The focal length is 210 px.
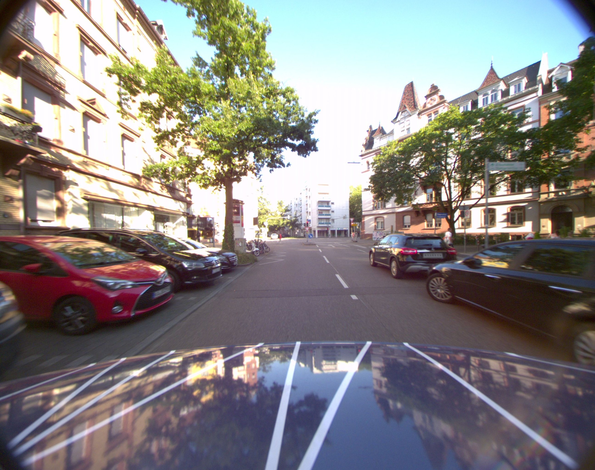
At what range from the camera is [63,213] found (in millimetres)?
9631

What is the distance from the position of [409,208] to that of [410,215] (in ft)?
3.55

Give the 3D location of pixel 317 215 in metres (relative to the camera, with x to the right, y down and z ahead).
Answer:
(6.19, -7.21, 68.09)

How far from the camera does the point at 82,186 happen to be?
1030 cm

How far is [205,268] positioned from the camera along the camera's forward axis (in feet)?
19.8

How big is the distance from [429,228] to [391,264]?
98.7 feet

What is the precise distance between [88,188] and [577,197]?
40.2 m

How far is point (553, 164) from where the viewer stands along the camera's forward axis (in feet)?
59.0

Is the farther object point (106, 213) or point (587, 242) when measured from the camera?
point (106, 213)

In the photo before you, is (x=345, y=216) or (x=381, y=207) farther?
(x=345, y=216)

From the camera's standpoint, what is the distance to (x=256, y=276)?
8.41 m

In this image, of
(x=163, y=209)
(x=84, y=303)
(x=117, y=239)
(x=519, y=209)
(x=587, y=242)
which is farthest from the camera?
(x=519, y=209)

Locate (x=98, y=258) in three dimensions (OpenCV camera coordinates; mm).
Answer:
(-4048, 429, 4229)

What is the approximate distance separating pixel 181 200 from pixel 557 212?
127ft

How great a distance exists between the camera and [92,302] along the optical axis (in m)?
3.15

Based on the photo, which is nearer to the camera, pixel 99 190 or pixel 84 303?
pixel 84 303

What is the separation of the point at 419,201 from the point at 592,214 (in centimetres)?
1628

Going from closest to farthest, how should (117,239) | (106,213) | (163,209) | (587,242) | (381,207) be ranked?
(117,239) < (587,242) < (106,213) < (163,209) < (381,207)

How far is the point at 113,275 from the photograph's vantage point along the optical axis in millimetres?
3793

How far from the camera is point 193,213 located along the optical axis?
130 feet

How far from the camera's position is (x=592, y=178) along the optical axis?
20.4 metres

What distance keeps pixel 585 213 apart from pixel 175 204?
39342mm

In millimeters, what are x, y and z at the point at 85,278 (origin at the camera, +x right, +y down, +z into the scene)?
(-3513, 670, 3437)
